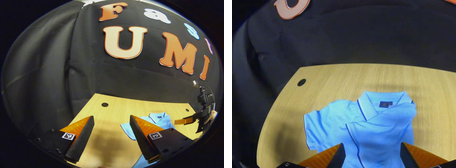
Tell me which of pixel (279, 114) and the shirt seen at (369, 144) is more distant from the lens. pixel (279, 114)
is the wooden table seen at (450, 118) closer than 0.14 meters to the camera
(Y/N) N
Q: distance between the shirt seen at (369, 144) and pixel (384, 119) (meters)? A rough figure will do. 0.09 meters
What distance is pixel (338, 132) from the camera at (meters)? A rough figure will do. 0.29 meters
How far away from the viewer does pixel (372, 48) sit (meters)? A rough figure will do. 0.40 meters
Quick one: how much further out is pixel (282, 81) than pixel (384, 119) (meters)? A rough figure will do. 0.48 meters
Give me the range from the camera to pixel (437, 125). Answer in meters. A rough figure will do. 0.20 meters
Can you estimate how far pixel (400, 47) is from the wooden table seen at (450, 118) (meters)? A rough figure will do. 0.33 meters
